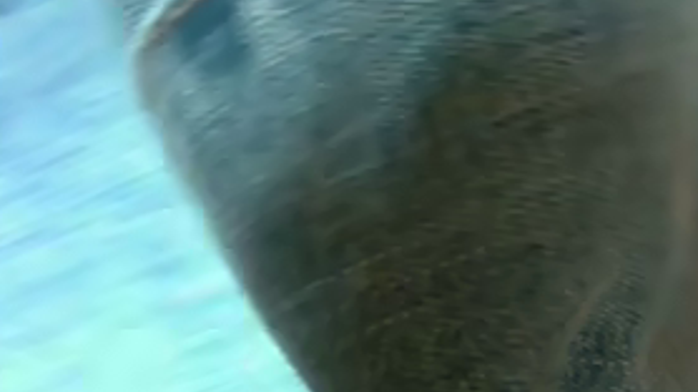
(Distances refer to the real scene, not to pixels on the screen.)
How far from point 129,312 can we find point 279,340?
0.043 m

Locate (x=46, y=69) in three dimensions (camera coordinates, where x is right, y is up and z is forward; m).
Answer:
(-0.078, 0.033, 0.229)

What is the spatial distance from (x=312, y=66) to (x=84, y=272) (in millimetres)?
86

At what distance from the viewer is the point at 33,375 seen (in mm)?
243

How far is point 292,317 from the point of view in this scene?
21.8cm

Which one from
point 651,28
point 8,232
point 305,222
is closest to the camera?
point 651,28

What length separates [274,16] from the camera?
21.1 cm

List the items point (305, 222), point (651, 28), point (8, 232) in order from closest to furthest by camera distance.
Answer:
point (651, 28)
point (305, 222)
point (8, 232)

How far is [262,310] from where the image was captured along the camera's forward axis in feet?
0.724

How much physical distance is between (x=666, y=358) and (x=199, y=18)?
0.478ft

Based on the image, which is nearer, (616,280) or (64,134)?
(616,280)

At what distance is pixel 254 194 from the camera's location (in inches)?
8.55

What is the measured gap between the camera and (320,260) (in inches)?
8.41

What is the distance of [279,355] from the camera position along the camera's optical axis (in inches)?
8.72

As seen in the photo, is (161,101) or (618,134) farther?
(161,101)

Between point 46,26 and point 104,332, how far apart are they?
3.26 inches

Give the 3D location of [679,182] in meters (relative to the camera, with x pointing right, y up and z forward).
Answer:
(0.081, 0.003, 0.191)

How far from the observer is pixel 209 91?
8.56 inches

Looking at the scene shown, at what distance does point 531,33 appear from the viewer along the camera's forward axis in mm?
196

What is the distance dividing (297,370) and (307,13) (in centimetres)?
9.2

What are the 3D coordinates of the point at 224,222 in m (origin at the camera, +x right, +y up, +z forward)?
(-0.031, -0.007, 0.220)

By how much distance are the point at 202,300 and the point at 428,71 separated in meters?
0.086

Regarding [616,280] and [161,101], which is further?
[161,101]
